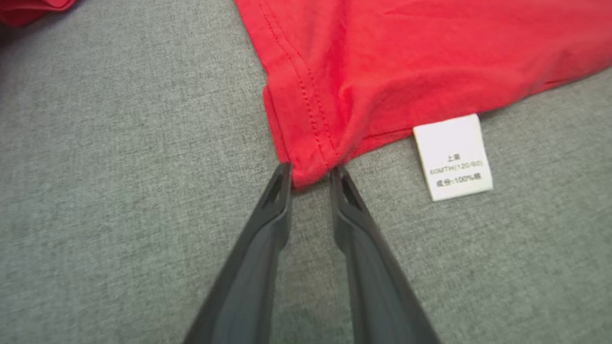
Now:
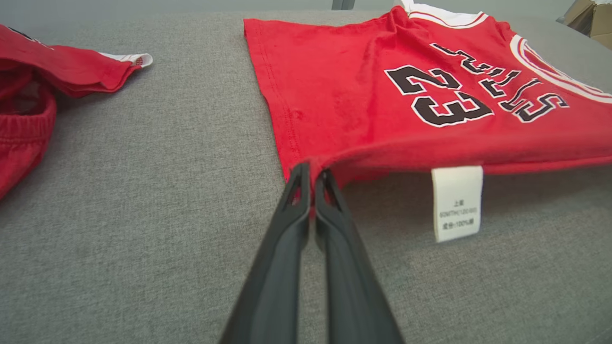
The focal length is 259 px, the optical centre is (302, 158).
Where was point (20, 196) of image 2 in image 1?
out of view
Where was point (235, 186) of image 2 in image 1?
[234, 115]
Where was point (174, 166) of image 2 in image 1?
[143, 96]
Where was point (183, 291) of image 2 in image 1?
[165, 281]
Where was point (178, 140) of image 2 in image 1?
[148, 60]
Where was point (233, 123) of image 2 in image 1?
[226, 29]
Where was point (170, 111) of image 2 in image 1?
[137, 24]
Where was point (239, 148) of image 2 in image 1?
[237, 62]
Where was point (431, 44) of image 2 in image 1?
out of view
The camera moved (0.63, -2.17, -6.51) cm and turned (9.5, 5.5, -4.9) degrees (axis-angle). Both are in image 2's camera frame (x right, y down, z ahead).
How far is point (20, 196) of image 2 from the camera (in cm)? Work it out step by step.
Match in image 1: out of view, so can't triangulate
Estimated depth ≈ 15.6 cm
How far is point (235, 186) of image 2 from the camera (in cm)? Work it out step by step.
Match in image 1: (234, 115)
Lens distortion: small
Corrected for the turn = (234, 115) rotated by (-9.5, -5.5, 4.9) degrees = (210, 151)
Shift in y = 151 − 186 = -35 px
Pixels from centre = 151 − 158 = -7 px
Depth = (focal length × move down − pixels from centre × move ahead) / shift = (259 × (-2.17) − (-7) × (-6.51)) / (-35) = (-562.03 − 45.57) / (-35) = -607.6 / (-35) = 17.4 cm
